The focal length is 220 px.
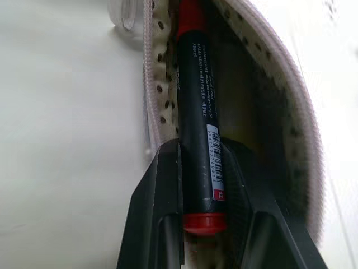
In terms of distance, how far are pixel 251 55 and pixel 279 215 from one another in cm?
6.7

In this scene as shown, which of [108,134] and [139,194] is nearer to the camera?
[139,194]

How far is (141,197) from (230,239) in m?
0.034

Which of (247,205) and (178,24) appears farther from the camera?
(178,24)

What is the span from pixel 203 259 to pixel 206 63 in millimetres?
83

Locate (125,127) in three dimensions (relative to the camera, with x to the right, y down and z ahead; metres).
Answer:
(-0.026, -0.003, 0.113)

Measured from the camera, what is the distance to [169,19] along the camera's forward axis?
10.6 centimetres

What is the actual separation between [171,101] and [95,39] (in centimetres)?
5.8

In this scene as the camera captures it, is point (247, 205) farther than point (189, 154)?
No

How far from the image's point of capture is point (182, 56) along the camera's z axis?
10.2 cm

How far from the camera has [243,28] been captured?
0.084 metres

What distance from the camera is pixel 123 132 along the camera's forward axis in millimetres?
112

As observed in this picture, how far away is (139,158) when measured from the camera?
0.113 metres

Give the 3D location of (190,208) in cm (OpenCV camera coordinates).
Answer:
(0.5, 2.6, 7.8)

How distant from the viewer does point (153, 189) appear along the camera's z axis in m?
0.064

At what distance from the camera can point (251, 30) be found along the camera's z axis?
0.252ft

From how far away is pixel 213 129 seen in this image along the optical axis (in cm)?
9.0

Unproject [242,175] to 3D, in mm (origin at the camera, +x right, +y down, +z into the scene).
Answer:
(20, 13, 67)

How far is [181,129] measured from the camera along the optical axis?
94 mm

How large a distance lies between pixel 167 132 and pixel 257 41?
5.2cm

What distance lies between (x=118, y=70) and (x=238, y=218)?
0.096 metres
